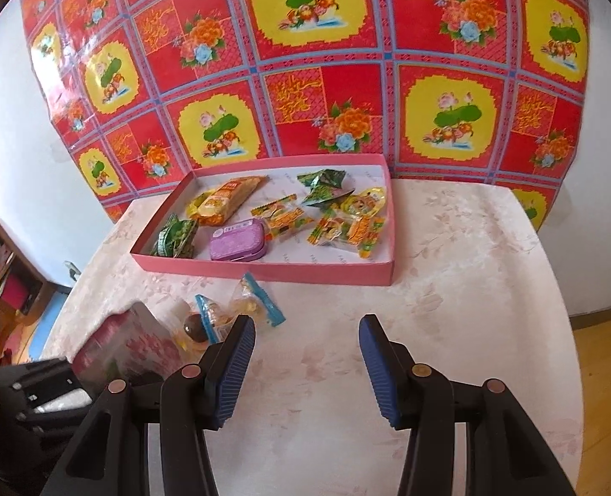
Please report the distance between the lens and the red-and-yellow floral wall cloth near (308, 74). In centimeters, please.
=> Around 24.1 centimeters.
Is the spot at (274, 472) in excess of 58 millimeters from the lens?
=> Yes.
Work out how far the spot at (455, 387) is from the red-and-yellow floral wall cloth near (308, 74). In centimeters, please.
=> Around 29.7 centimeters.
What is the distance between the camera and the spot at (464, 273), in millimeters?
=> Around 199 millimeters.
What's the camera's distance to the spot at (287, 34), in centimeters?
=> Around 20.5 centimeters.
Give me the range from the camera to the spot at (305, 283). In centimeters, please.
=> Around 22.6 centimeters.
